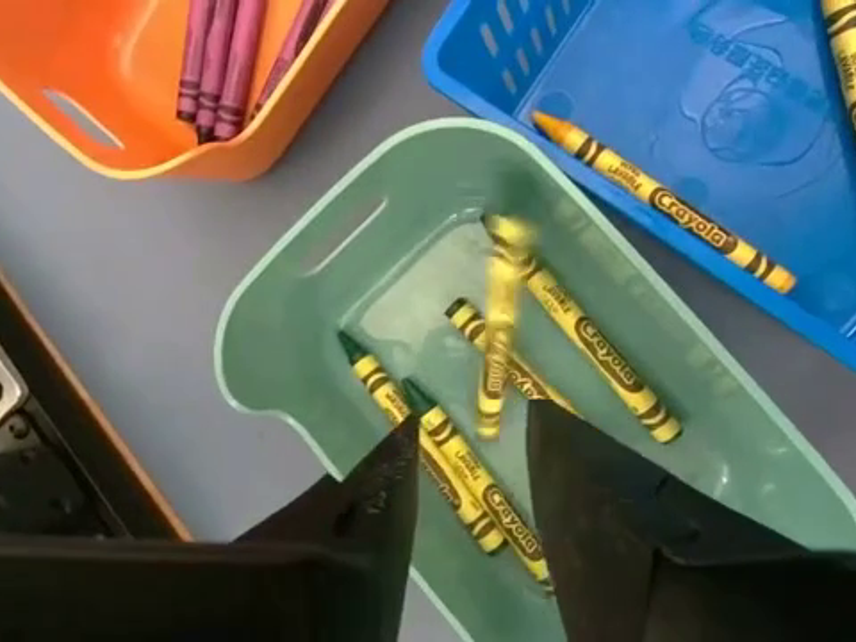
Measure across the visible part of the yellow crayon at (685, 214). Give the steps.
True size ≈ 9.2 cm
Opposite edges: (534, 113), (793, 287)
Size in pixels = sqrt((793 - 534)^2 + (287 - 113)^2) = 312 px
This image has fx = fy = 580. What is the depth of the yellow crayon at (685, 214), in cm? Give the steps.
Depth = focal length * true size / size in pixels = 580 * 9.2 / 312 = 17.1 cm
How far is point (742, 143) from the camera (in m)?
0.173
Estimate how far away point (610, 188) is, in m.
0.131
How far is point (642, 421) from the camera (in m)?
0.178
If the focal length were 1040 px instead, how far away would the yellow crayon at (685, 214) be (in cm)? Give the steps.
Depth = focal length * true size / size in pixels = 1040 * 9.2 / 312 = 30.7 cm
